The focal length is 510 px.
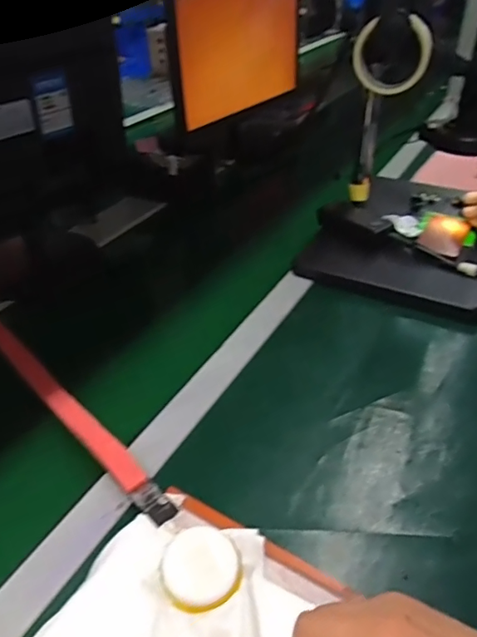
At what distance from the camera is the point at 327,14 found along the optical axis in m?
1.835

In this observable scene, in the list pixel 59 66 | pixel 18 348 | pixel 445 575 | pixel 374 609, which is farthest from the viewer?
pixel 59 66

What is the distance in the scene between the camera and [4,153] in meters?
0.654

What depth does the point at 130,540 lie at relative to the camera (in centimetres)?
40.6

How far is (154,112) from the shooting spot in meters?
1.390

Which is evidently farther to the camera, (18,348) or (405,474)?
(18,348)

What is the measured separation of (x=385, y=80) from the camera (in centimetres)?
65.9

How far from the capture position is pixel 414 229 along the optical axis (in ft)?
2.477

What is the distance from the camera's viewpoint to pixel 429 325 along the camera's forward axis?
2.111 feet

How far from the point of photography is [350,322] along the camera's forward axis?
2.113 ft

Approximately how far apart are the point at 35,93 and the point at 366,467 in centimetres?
59.2

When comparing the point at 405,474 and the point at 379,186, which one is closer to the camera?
the point at 405,474

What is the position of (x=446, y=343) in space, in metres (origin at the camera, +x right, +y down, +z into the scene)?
(0.256, 0.030, 0.624)

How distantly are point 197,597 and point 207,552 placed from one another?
29mm

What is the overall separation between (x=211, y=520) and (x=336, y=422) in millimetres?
164

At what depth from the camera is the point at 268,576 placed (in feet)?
1.251

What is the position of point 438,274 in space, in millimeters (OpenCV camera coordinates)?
(272, -60, 690)

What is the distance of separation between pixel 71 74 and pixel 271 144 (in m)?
0.624

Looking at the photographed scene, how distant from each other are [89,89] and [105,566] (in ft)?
1.939

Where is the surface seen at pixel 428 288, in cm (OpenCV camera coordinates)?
(25.6, -4.1, 68.3)

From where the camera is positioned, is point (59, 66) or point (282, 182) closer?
point (59, 66)

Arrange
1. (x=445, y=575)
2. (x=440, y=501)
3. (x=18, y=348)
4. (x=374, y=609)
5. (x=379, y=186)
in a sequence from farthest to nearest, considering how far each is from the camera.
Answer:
(x=379, y=186), (x=18, y=348), (x=440, y=501), (x=445, y=575), (x=374, y=609)

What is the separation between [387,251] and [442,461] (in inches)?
13.43
